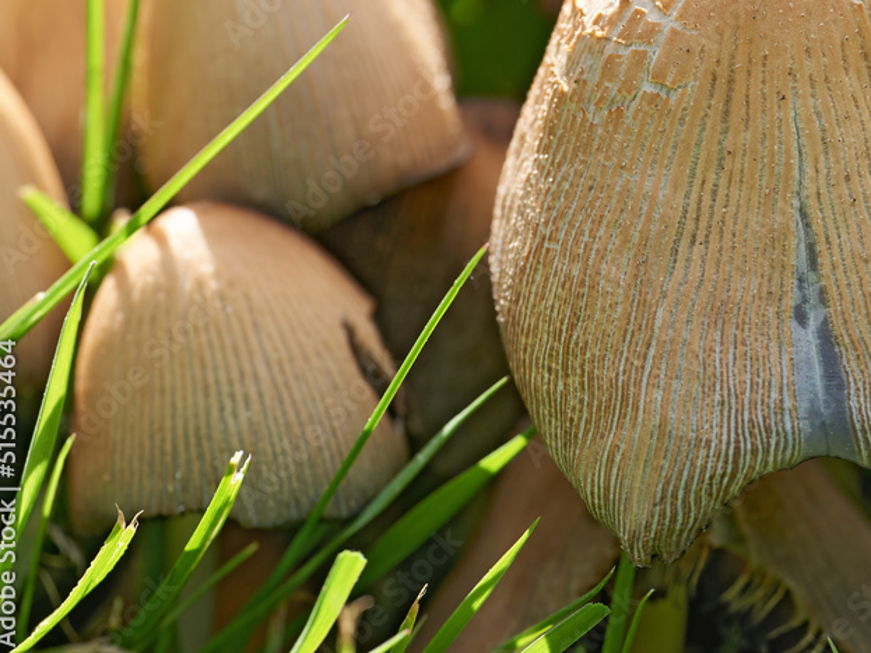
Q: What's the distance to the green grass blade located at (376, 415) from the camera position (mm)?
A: 106 millimeters.
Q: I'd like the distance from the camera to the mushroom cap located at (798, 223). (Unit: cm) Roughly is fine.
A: It's 10 centimeters away.
